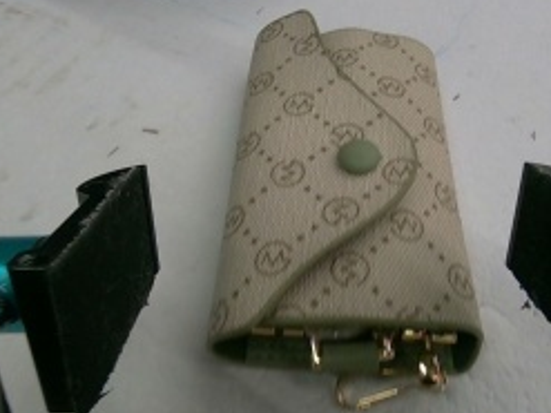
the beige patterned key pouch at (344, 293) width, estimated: 5.7 cm
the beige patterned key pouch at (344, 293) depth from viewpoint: 10.4 cm
